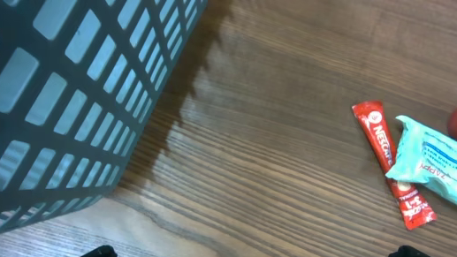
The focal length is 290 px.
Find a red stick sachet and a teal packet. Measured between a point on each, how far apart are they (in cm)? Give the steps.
Red stick sachet: pixel (417, 211), depth ≈ 31.7 cm
Teal packet: pixel (438, 163), depth ≈ 30.3 cm
Gap in the image plane ≈ 5.5 cm
Depth gap = 31.7 - 30.3 = 1.4 cm
Straight-line distance = √(gap in the image plane² + depth gap²) = √(5.5² + 1.4²) = 5.7 cm
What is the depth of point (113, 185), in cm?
30.0
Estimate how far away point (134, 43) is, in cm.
21.5
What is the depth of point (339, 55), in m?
0.353
